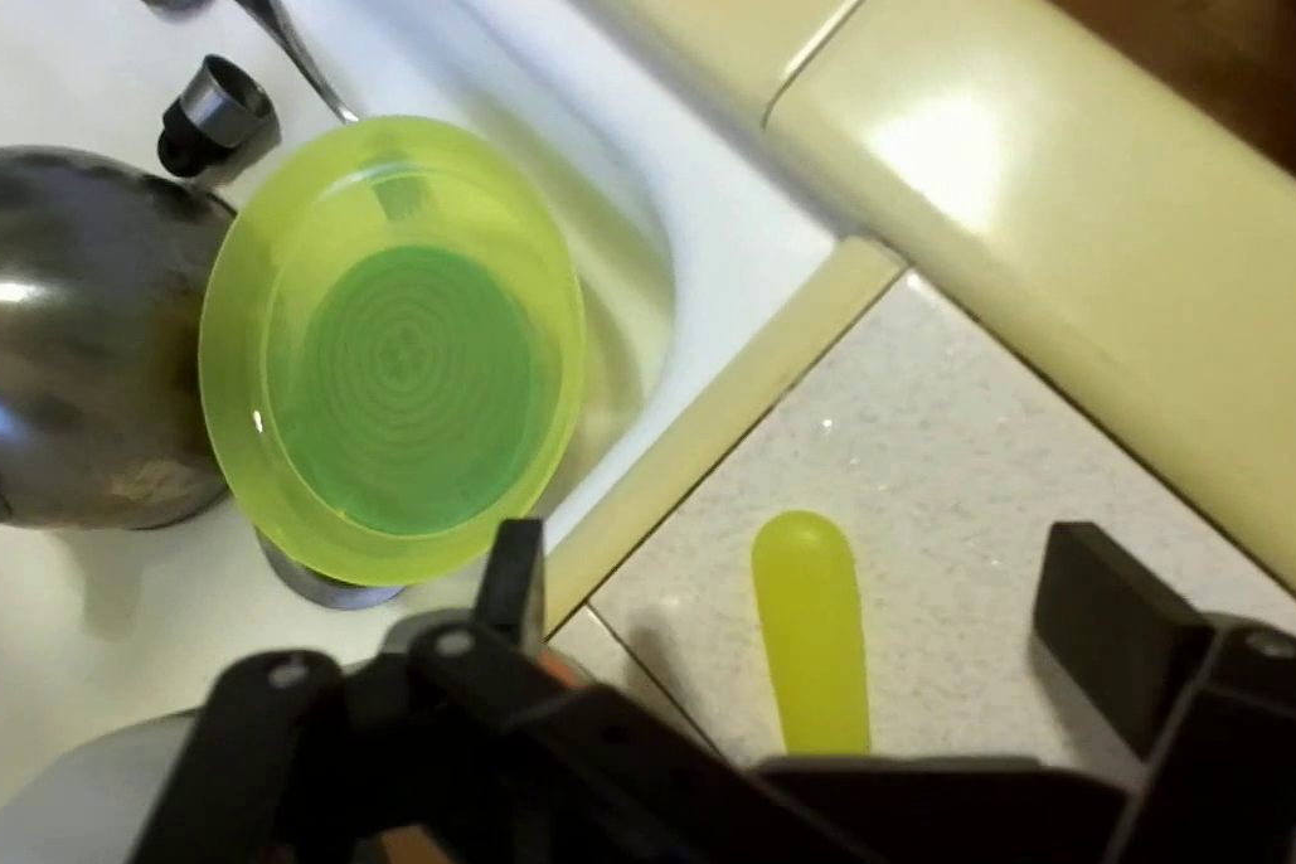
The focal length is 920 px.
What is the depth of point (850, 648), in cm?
19.8
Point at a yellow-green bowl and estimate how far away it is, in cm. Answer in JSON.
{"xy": [392, 325], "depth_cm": 39.3}
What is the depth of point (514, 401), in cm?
36.8
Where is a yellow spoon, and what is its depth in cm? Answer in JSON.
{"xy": [806, 596], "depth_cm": 20.0}
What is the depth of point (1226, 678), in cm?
10.8
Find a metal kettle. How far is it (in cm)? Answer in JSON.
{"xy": [18, 297], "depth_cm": 39.3}
